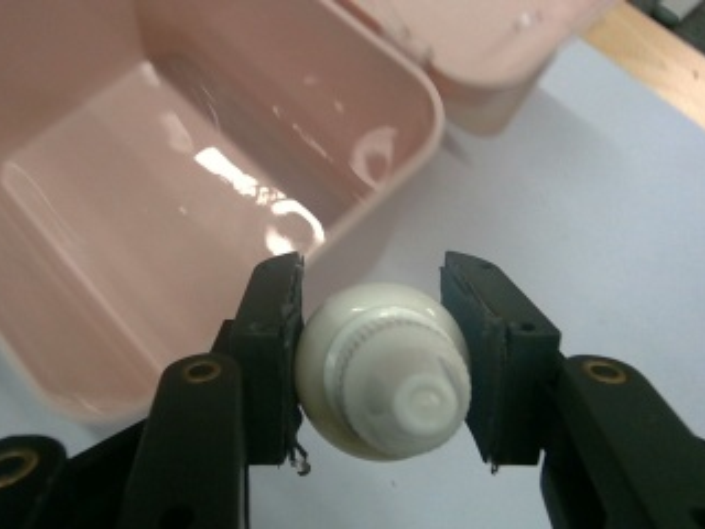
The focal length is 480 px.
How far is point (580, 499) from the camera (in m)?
0.064
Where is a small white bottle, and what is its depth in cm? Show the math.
Location: (382, 355)
Opposite edges: (296, 372), (468, 372)
Size in pixels = 468 − 296 = 172 px
Actual size ≈ 2.8 cm
Depth = focal length × actual size ÷ size in pixels = 480 × 2.8 ÷ 172 = 7.8 cm
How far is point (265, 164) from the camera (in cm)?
29.7
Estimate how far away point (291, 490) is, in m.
0.240
